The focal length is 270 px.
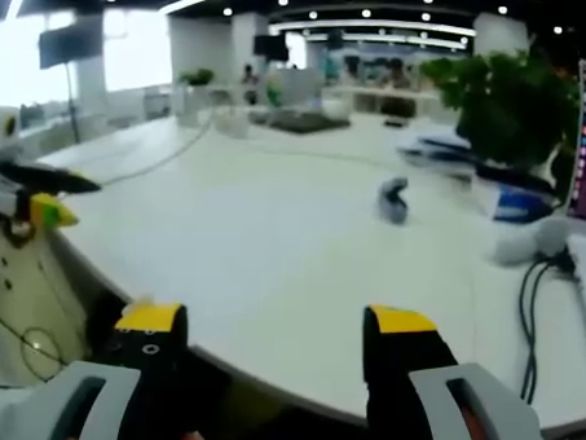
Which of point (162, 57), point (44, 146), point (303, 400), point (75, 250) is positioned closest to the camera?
point (303, 400)

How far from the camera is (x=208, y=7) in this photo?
4.350m

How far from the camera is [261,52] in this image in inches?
151.32

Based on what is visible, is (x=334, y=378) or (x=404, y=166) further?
(x=404, y=166)

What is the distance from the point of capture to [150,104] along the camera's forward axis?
12.442 feet

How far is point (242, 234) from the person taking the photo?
0.329m

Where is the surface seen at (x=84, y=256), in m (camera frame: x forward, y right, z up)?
(0.265, -0.253, -0.055)

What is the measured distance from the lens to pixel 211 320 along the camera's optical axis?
21.5cm

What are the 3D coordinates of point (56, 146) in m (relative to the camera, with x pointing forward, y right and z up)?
(1.599, -1.980, 0.540)

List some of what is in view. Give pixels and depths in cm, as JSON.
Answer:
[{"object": "small punch", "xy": [393, 197], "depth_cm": 36.0}, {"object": "white table", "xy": [268, 232], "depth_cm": 33.4}]

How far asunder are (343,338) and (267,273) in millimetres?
103

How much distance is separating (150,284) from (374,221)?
278mm

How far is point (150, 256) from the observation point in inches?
11.07

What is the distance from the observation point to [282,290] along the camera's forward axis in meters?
0.250

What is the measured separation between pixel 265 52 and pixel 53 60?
3373 millimetres

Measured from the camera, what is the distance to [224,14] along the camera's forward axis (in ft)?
15.947

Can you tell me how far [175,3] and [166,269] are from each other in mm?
5766

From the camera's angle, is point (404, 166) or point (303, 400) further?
point (404, 166)
